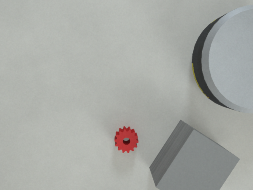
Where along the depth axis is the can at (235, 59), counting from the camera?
0.191 m.
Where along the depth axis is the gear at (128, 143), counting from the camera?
0.219 m.
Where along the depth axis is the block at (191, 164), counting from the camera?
0.191 m.
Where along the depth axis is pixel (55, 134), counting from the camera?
0.227 m.
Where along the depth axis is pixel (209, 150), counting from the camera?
0.191 m.
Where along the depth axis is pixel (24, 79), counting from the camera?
0.222 m.
